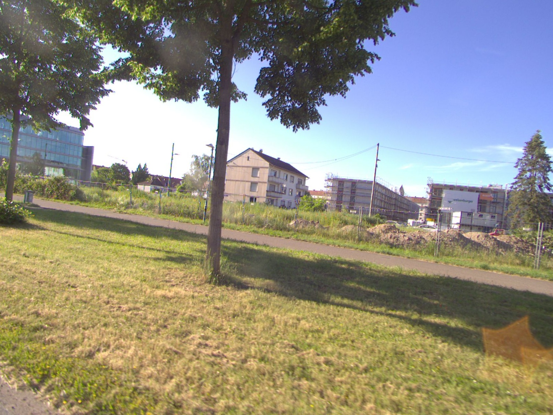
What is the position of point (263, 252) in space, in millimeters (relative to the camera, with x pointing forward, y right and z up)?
(10923, -436, -1411)

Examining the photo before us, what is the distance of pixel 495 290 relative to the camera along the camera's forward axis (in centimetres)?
842

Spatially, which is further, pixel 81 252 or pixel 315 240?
pixel 315 240

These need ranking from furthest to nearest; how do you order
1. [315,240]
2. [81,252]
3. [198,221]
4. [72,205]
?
[72,205] > [198,221] > [315,240] > [81,252]

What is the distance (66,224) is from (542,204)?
69.2 metres

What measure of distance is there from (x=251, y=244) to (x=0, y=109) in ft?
32.2

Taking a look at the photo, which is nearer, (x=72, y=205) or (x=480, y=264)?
(x=480, y=264)

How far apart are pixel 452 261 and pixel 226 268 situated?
10.1 metres

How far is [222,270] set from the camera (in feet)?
24.7

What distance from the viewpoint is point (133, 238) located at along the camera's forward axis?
11885 mm

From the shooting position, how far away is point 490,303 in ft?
23.4

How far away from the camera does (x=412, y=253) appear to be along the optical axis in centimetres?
1455

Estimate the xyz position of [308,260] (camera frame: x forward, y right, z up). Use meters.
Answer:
(10.27, 0.97, -1.53)

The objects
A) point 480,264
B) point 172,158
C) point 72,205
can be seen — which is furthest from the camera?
point 172,158

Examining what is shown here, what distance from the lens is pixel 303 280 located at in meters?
7.87

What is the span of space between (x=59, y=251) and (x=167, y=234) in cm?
533

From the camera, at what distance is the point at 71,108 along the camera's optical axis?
12173 mm

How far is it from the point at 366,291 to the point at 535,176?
68.4 m

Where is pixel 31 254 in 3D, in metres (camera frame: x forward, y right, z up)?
(7.44, -5.43, -1.00)

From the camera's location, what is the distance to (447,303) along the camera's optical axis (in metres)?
6.92

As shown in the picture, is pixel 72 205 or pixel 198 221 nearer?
pixel 198 221

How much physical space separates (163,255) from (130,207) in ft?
60.0

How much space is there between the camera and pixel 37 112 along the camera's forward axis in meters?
12.5
